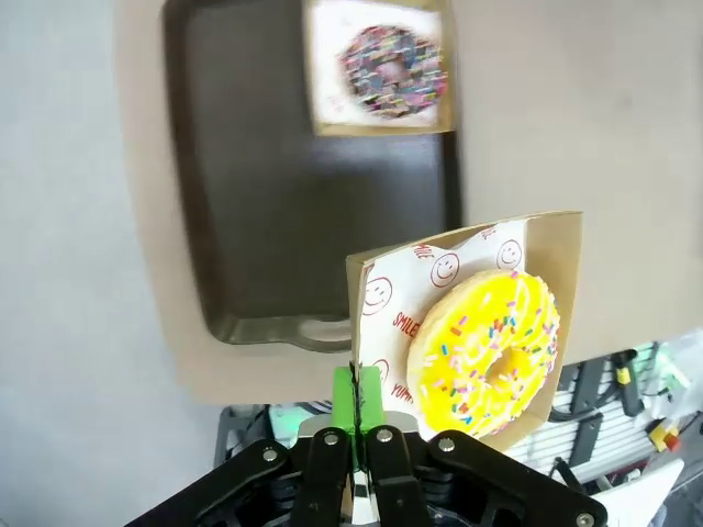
Query: The spot at pixel (x=200, y=346) vs the paper-lined cardboard box at (x=546, y=245): is the first one farther from the camera?
A. No
B. Yes
Result: B.
Query: The yellow sprinkled donut at (x=489, y=349) vs the spot at pixel (x=296, y=93): is the first one farther from the camera?
A. Yes
B. No
Result: B.
Query: The spot at pixel (x=380, y=26) vs the spot at pixel (x=133, y=138): is the first one farther from the camera?
A. No
B. Yes
Result: A.
Query: The spot at pixel (x=529, y=326) vs the spot at pixel (x=107, y=379): is the first one farther from the camera?
A. No
B. Yes
Result: A.
Query: I need to know if the spot at pixel (x=152, y=253) is closer than 52 centimeters to the camera.
A. Yes
B. No
Result: A.
Query: What's the length of the vector from the paper-lined cardboard box at (x=546, y=245) to the yellow sprinkled donut at (x=489, y=349)?
A. 14.4 centimeters
B. 6.7 centimeters
Result: B.
